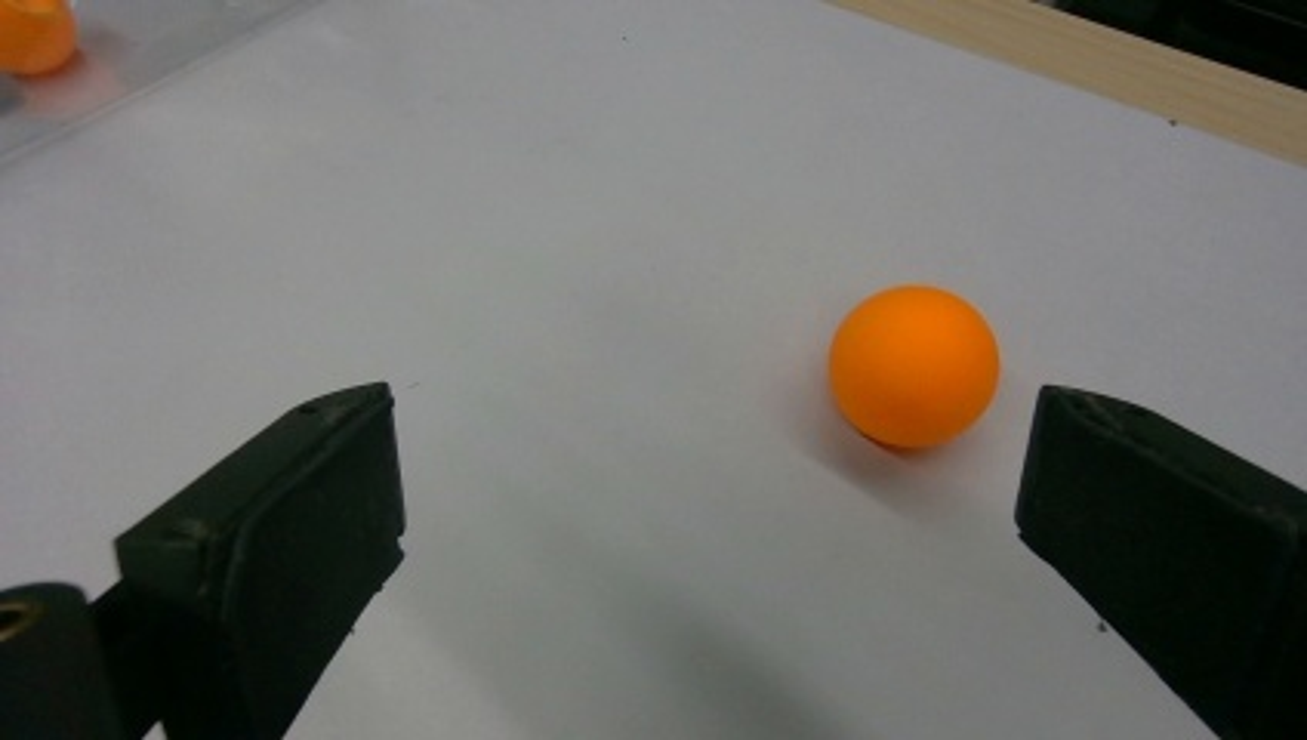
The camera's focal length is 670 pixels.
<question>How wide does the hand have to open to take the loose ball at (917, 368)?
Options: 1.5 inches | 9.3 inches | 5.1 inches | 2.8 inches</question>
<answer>1.5 inches</answer>
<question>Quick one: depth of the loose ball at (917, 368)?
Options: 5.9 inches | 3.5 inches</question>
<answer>5.9 inches</answer>
